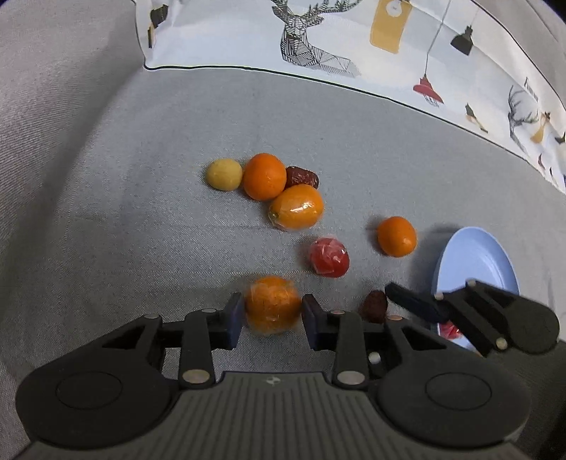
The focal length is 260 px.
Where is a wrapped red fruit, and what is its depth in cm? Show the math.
Position in the image: (329, 257)
Endpoints: (309, 257), (349, 257)
Size in the image = 349 - 309 = 40 px
True size: about 3.2 cm
Distance = focal length * true size / size in the image = 260 * 3.2 / 40 = 20.8 cm
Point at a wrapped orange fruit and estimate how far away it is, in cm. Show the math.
Position in the image: (271, 305)
Endpoints: (270, 276), (275, 332)
Size in the image = sqrt((275 - 270)^2 + (332 - 276)^2) = 56 px
True size: about 3.4 cm
Distance = focal length * true size / size in the image = 260 * 3.4 / 56 = 15.8 cm
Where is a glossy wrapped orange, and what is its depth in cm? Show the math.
Position in the image: (297, 207)
Endpoints: (270, 219), (321, 197)
Size in the image = sqrt((321 - 270)^2 + (219 - 197)^2) = 56 px
True size: about 4.5 cm
Distance = focal length * true size / size in the image = 260 * 4.5 / 56 = 20.9 cm
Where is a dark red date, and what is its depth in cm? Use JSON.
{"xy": [301, 178], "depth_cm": 22.1}
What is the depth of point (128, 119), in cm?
21.7
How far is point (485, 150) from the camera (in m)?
0.371
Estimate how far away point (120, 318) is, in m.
0.164
